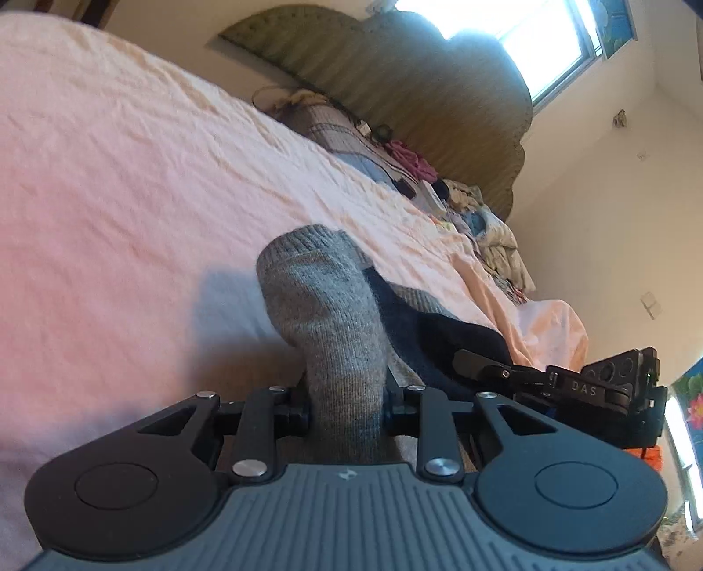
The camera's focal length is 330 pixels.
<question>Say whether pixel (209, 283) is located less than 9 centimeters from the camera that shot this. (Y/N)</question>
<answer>N</answer>
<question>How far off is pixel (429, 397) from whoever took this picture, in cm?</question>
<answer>About 9.5 centimeters.</answer>
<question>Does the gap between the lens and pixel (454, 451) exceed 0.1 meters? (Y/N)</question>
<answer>N</answer>
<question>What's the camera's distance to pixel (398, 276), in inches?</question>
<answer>16.3 inches.</answer>
